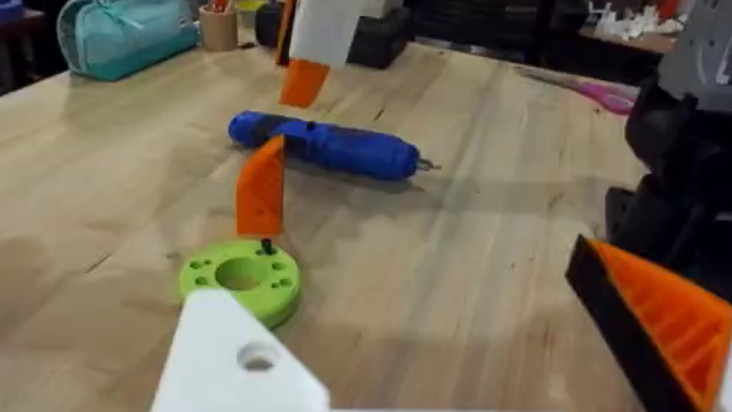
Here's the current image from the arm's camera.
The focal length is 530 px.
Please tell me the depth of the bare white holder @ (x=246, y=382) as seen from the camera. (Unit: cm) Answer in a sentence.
The picture puts the bare white holder @ (x=246, y=382) at a depth of 9.5 cm.
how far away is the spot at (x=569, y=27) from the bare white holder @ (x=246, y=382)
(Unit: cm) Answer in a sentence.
From the bare white holder @ (x=246, y=382) to the spot at (x=569, y=27) it is 208.6 cm.
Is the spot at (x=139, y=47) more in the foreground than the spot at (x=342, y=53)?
no
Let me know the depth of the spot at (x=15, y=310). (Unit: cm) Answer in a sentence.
Relative to the camera, the spot at (x=15, y=310) sits at a depth of 35.2 cm.
